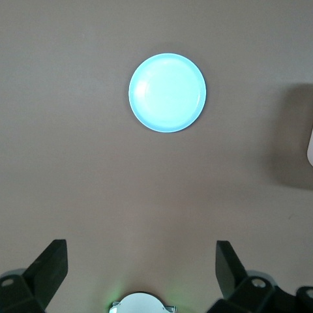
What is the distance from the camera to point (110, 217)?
2.274ft

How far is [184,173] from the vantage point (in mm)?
657

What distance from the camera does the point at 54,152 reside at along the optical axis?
67.1 centimetres

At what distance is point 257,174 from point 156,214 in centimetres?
28.4

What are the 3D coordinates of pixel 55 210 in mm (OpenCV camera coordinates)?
(-283, 150, 702)

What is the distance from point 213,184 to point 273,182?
153 millimetres

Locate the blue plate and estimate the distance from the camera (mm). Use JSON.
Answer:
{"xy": [166, 93], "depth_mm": 619}

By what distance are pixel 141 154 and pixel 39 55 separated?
35.5 centimetres

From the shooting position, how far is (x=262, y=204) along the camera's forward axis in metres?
0.657

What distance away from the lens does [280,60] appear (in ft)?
1.942

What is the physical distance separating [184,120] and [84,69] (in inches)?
10.99

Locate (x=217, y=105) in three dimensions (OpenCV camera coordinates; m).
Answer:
(0.150, -0.125, 0.621)

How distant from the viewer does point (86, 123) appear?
0.651m

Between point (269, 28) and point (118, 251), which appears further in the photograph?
point (118, 251)

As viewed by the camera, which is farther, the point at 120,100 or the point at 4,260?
the point at 4,260

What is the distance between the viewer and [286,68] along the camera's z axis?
594 mm

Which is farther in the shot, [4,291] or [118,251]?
[118,251]

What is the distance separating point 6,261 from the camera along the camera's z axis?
29.23 inches
